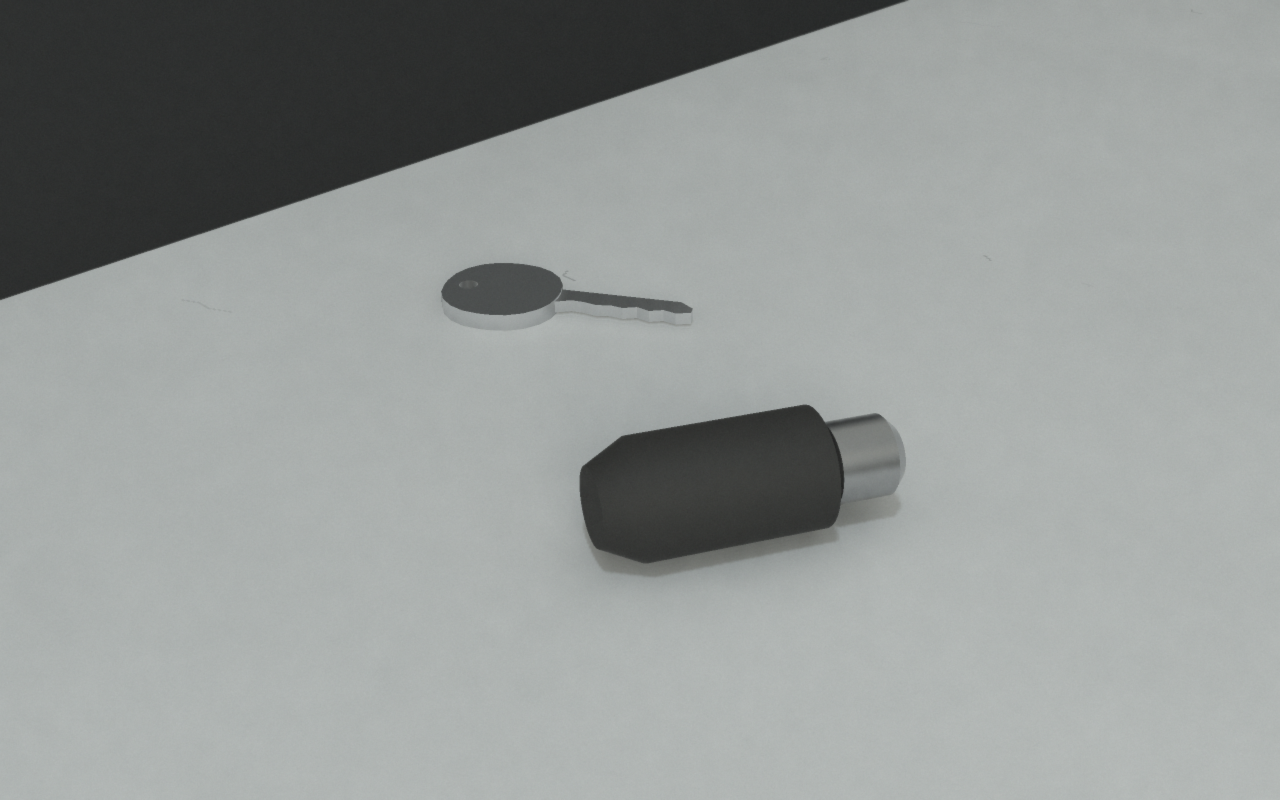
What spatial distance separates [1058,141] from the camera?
0.406m

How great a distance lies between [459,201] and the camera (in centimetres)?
37.1

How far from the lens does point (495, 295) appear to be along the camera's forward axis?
1.041 feet

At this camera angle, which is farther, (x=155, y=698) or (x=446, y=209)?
(x=446, y=209)

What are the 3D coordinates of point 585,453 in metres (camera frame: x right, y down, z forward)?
(-0.010, 0.010, 0.270)

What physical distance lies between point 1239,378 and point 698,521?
126 mm

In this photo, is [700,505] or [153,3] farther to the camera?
[153,3]

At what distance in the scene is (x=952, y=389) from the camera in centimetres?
29.0

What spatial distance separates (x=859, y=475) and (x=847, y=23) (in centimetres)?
29.6

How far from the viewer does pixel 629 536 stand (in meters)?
0.231

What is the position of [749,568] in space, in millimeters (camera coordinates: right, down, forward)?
(17, 27, 240)

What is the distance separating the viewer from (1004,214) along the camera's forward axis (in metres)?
0.363

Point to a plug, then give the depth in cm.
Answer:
(734, 481), 23.2 cm

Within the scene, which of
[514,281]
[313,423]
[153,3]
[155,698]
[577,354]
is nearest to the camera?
[155,698]

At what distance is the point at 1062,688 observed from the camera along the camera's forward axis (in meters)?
0.215

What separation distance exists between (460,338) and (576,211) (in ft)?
0.227

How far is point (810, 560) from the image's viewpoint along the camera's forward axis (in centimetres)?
24.2
